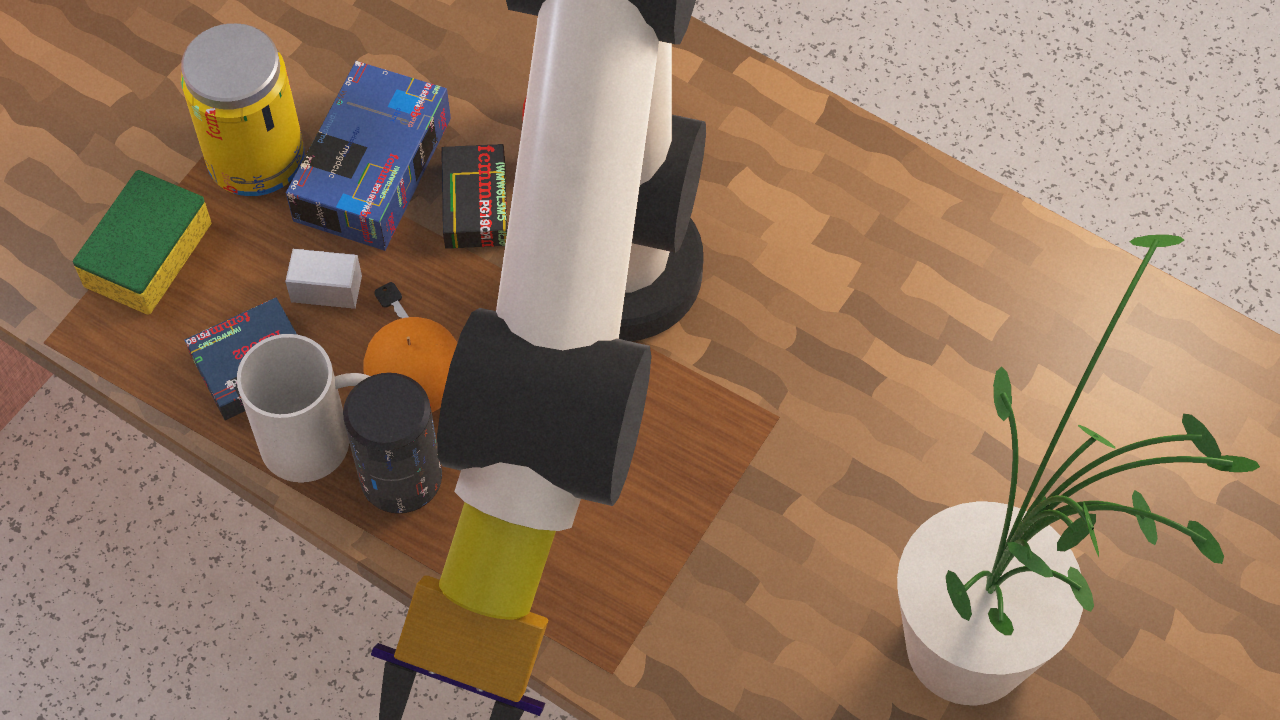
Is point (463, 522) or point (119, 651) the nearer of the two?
point (463, 522)

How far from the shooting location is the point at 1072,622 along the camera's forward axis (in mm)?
1544

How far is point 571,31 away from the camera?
1378mm

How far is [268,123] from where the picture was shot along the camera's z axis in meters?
1.776

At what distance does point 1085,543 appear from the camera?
1706 millimetres

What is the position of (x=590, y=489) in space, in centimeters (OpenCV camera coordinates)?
(-3.1, 8.2, 135.8)

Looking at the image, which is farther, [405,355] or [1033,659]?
[405,355]

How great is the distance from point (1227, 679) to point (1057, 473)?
32.3 cm

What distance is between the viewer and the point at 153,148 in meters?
1.885

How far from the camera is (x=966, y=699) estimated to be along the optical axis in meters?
1.621

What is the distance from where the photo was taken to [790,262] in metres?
1.831

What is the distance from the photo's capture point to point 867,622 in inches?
65.88

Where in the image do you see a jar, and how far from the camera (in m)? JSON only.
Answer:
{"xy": [242, 109], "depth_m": 1.750}

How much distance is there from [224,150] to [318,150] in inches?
3.17

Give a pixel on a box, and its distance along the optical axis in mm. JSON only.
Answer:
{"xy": [369, 155], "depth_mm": 1825}

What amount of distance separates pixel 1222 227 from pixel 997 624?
1.300 meters

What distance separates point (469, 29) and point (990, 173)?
94.7 centimetres

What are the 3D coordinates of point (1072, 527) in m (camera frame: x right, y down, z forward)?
(0.273, 0.106, 1.358)

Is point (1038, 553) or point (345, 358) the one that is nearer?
point (1038, 553)
